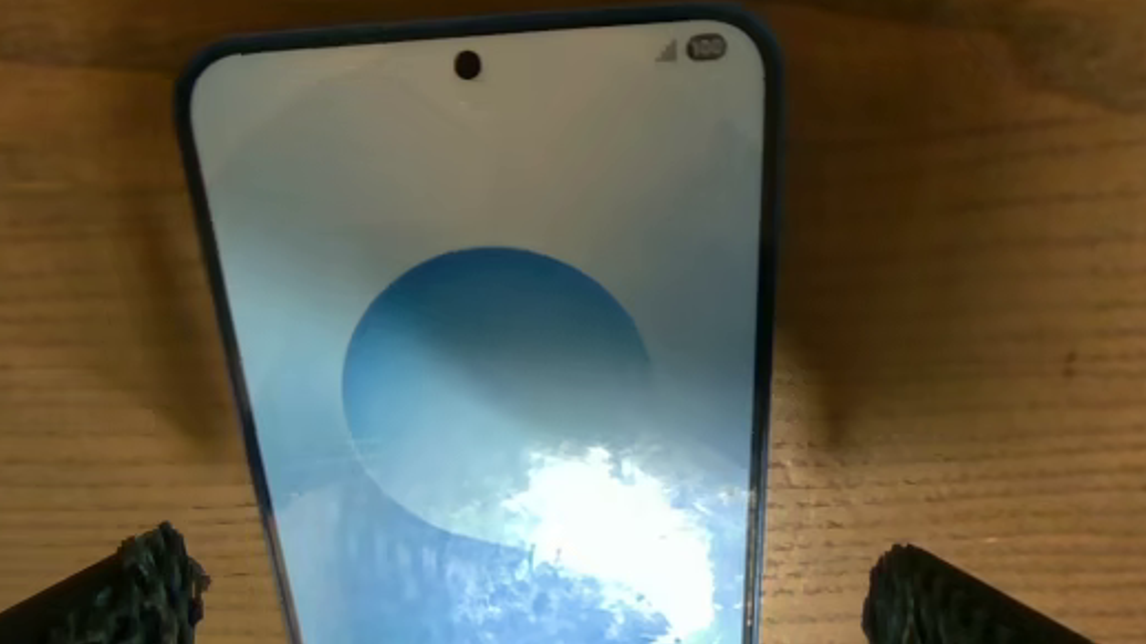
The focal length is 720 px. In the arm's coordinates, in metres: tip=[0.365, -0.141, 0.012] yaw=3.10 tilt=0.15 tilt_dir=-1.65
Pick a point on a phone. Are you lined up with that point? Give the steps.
Phone: at (525, 642)
Spot straight below the gripper: (523, 533)
Offset right in the image ~ 0.000 m
Offset up in the image ~ -0.020 m
Image right, in the arm's axes = (cos(yaw), sin(yaw)) = (cos(3.10), sin(3.10)) = (-0.999, 0.042)
Image up, in the arm's axes = (-sin(yaw), cos(yaw)) = (-0.042, -0.999)
Move = offset right * image right + offset up * image up = 0.000 * (-0.999, 0.042) + (-0.020) * (-0.042, -0.999) = (0.001, 0.020) m
Goal = tip + move = (0.365, -0.141) + (0.001, 0.020) = (0.366, -0.121) m
Distance to move = sqrt(0.001**2 + 0.020**2) = 0.02002 m
Lined up (within 0.02 m)? 0.02002 >= 0.02, so no
